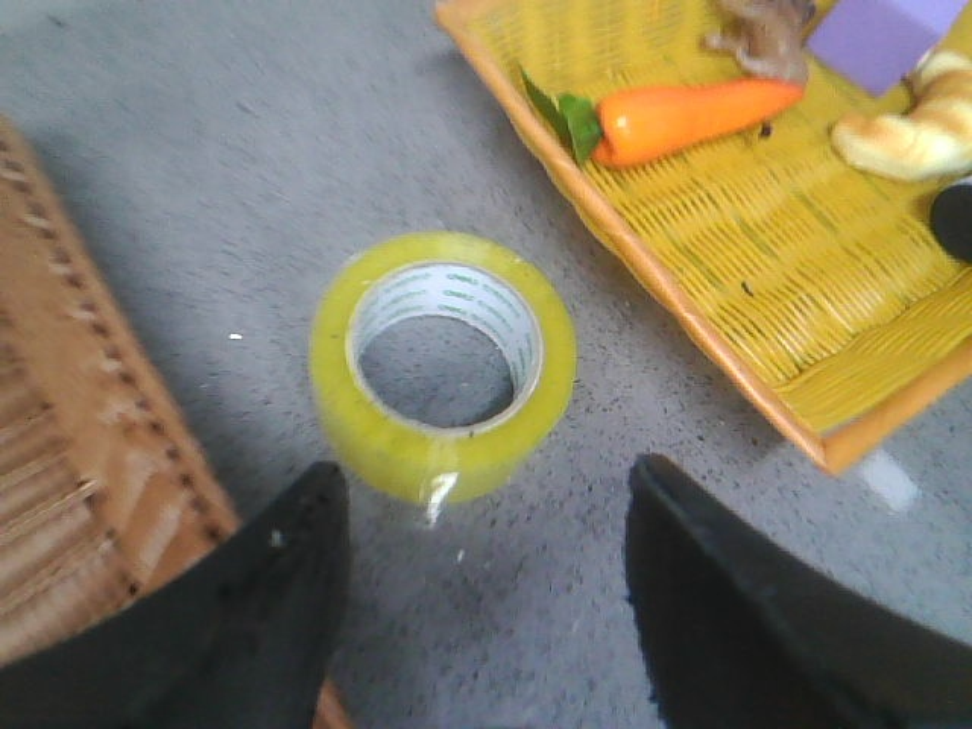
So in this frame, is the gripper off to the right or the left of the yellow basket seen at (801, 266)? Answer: left
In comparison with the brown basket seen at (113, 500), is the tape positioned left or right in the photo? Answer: right
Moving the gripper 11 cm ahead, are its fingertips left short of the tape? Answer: yes
